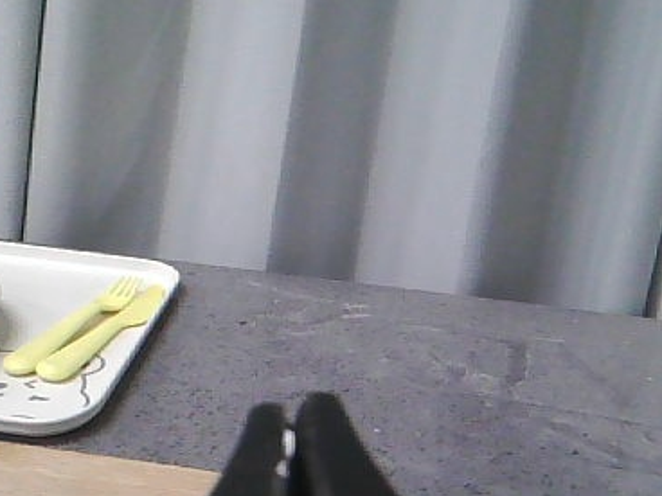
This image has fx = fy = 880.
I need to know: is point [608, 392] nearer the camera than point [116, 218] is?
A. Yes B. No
A
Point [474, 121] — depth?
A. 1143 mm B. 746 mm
B
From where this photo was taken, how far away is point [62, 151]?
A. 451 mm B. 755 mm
B
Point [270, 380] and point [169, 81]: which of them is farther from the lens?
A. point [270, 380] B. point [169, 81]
B
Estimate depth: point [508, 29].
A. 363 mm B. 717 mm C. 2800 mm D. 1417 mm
B
